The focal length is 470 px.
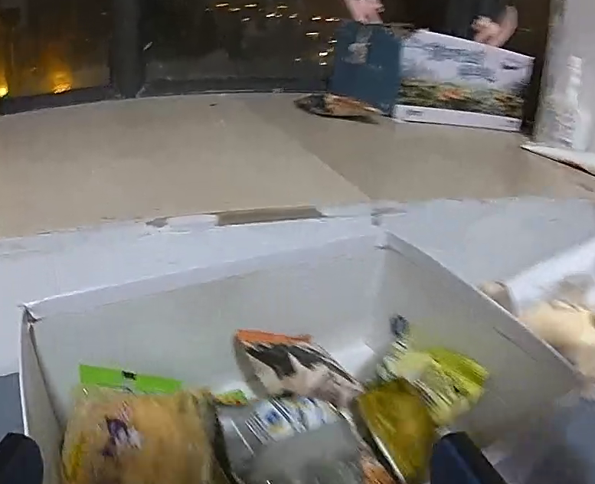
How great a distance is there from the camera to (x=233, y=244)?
37.7cm

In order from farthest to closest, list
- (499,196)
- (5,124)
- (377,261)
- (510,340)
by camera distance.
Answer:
1. (5,124)
2. (499,196)
3. (377,261)
4. (510,340)

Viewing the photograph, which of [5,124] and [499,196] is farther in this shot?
[5,124]

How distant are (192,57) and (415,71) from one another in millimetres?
407

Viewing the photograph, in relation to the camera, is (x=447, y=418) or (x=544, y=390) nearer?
(x=544, y=390)

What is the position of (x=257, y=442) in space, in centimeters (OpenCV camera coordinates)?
(-1.7, 9.3, 20.6)

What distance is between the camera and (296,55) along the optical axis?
0.893 meters

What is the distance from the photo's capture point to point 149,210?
0.362 meters

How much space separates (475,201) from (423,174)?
0.072m

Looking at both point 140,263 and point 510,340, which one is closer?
point 510,340

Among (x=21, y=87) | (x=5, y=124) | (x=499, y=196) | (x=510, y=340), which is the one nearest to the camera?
(x=510, y=340)

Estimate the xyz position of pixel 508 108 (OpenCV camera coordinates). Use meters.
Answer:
(0.405, -0.261, 0.811)

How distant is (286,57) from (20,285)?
723mm

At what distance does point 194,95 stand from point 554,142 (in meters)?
0.645

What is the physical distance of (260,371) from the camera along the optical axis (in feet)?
1.074

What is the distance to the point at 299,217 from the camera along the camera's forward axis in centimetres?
39.1

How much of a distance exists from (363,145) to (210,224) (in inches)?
11.35

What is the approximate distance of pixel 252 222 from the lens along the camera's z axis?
37.6 cm

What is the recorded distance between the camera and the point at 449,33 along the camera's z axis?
3.181ft

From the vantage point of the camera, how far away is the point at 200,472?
0.625ft

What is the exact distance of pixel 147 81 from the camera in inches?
32.15

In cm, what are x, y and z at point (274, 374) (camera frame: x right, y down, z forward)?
(-1.5, 9.2, 32.0)

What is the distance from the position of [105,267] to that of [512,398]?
31.5 cm
